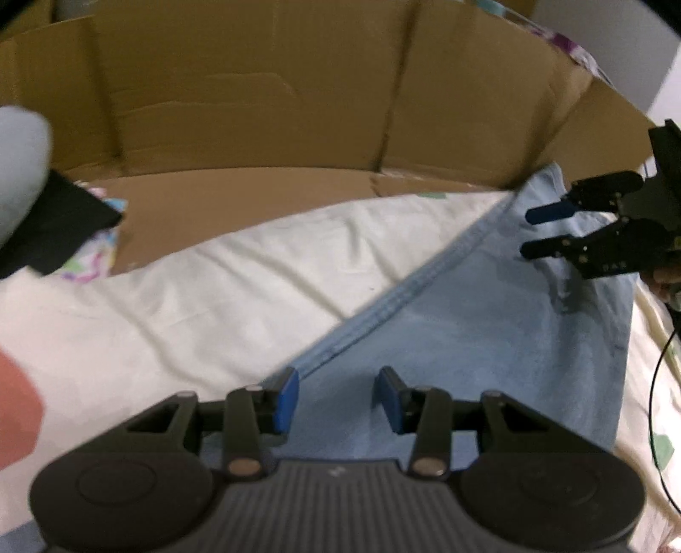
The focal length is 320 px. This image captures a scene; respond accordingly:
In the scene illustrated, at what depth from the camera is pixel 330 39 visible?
0.20 m

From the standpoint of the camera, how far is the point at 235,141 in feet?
0.90

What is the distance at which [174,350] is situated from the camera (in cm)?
17.1

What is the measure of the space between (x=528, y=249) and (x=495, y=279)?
0.163 feet

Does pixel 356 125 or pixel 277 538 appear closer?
pixel 277 538

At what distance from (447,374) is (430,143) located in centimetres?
24.4

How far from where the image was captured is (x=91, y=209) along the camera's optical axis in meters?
0.20

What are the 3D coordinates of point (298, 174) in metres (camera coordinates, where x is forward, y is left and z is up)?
(0.303, 0.035, 0.133)

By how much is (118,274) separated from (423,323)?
234 millimetres

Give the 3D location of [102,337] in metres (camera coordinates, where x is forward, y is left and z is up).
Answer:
(0.161, 0.146, -0.021)

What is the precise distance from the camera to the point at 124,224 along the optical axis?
23.9cm

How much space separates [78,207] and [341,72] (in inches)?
10.26

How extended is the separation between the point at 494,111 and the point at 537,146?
3.16 inches

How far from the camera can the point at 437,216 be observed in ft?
0.88

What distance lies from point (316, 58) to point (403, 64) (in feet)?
0.25

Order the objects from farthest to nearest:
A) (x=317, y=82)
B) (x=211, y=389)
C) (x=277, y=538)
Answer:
(x=317, y=82), (x=211, y=389), (x=277, y=538)

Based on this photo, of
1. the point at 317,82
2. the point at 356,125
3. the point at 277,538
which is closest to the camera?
the point at 277,538

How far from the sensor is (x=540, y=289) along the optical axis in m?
0.23

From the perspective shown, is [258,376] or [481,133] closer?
[258,376]

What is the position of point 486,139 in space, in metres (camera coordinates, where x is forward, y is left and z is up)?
(0.286, -0.171, 0.183)

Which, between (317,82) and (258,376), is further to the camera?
(317,82)

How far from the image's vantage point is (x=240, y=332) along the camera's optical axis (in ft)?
0.61

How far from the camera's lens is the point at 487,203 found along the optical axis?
0.29 metres
